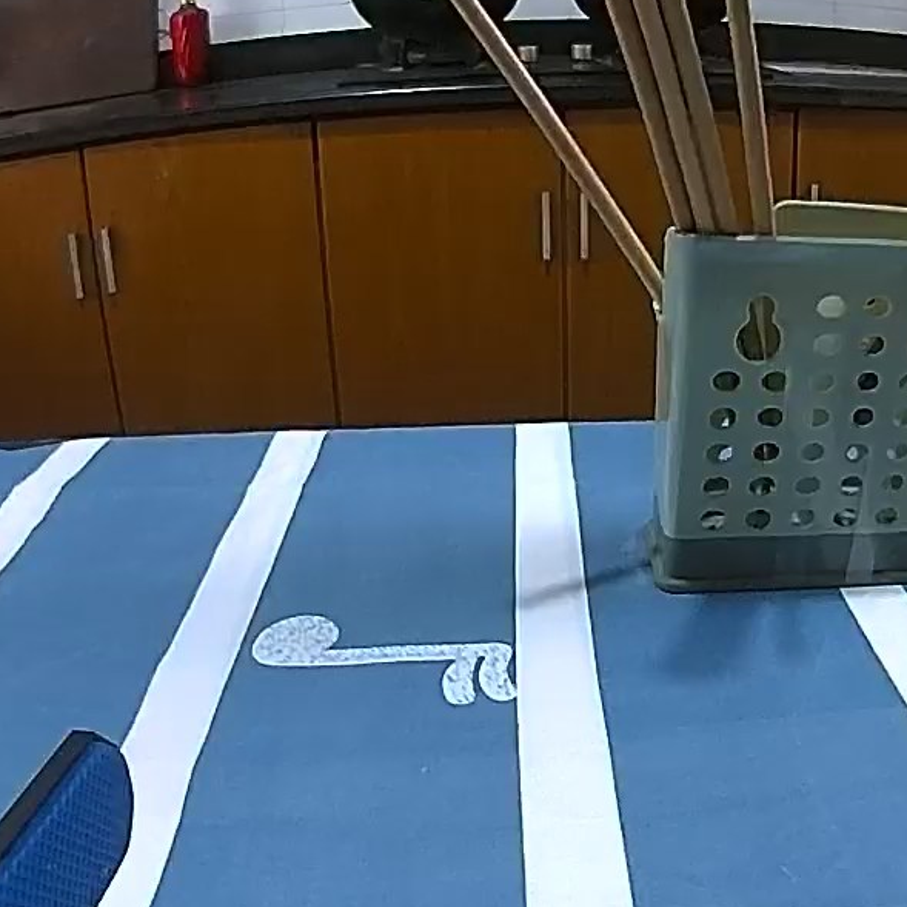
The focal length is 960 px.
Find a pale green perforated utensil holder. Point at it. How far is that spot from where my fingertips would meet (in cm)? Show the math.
Where the fingertips would meet: at (523, 710), depth ≈ 13.1 cm
Pale green perforated utensil holder: at (824, 374), depth ≈ 33.4 cm
Forward = object depth - fingertip depth = 33.4 - 13.1 = 20.3 cm
Right of the fingertips ≈ 10.9 cm
Down from the fingertips ≈ -6.6 cm
Distance = √(forward² + right² + down²) = √(20.3² + 10.9² + (-6.6)²) = 24.0 cm
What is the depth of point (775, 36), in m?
1.859
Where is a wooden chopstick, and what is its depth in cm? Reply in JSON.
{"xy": [525, 90], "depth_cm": 30.0}
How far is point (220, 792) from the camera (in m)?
0.271
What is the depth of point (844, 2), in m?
1.836
